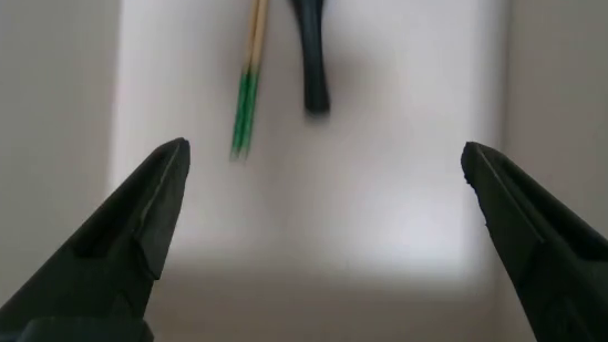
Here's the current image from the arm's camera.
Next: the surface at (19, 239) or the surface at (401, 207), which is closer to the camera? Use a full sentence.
In the comparison between the surface at (19, 239) and the surface at (401, 207), the closer to the camera is the surface at (19, 239).
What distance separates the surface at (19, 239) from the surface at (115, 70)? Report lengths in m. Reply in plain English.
Straight-line distance, the surface at (19, 239) to the surface at (115, 70): 0.153 m.
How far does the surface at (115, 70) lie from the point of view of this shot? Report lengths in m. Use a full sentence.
The surface at (115, 70) is at a depth of 0.299 m.
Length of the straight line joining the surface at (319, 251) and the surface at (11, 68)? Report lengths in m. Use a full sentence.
Going straight from the surface at (319, 251) to the surface at (11, 68) covers 0.245 m.
